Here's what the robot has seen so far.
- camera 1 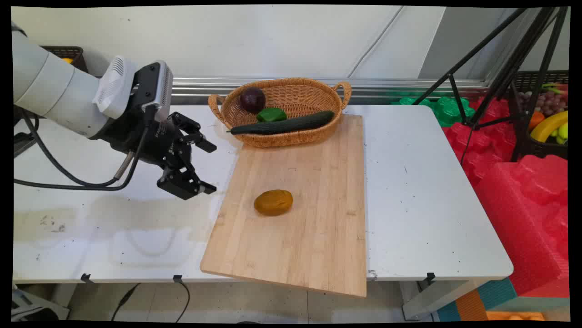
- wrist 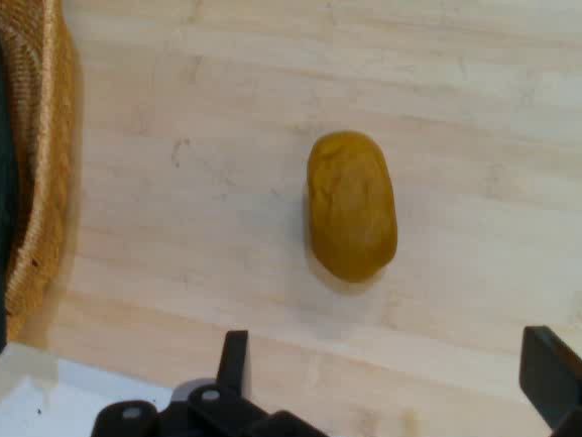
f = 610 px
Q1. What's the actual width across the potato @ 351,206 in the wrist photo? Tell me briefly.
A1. About 5.1cm.

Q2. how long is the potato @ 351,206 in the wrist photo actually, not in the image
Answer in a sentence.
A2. I'd say 9.3cm.

